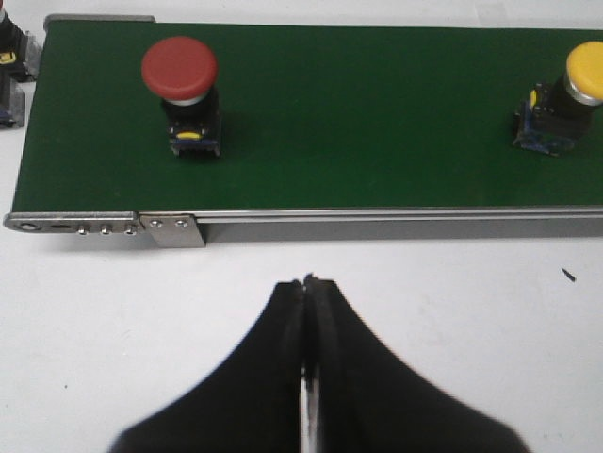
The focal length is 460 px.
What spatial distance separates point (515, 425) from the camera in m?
0.32

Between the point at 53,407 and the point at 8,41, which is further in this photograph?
the point at 8,41

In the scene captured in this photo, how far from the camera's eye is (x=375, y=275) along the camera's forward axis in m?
0.35

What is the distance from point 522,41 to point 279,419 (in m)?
0.36

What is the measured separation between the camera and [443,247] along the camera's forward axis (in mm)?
362

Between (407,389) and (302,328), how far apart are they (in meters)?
0.04

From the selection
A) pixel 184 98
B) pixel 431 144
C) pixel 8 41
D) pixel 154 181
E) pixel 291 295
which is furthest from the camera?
pixel 8 41

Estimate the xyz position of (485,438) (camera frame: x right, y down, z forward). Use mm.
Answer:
(22, 27, 55)

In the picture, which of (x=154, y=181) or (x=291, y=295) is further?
(x=154, y=181)

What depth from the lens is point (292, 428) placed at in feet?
0.24

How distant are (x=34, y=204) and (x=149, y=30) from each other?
144 millimetres

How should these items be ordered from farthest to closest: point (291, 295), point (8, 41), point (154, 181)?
point (8, 41) > point (154, 181) > point (291, 295)

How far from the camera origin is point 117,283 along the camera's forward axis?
1.103ft

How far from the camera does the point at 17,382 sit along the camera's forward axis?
30.8 cm

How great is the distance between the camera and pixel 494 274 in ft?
1.17

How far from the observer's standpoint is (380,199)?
29.9 cm

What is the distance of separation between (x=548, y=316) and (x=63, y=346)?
34.8cm

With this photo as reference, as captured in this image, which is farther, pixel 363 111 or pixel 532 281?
pixel 532 281

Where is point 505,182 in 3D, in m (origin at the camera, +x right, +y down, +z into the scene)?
(0.135, -0.015, 0.309)

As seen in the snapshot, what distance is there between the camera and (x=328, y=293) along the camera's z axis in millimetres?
113

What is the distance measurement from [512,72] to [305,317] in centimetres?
30.3

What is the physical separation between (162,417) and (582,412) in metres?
0.36

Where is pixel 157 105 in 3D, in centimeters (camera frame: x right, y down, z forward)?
(-9.8, -6.8, 31.5)
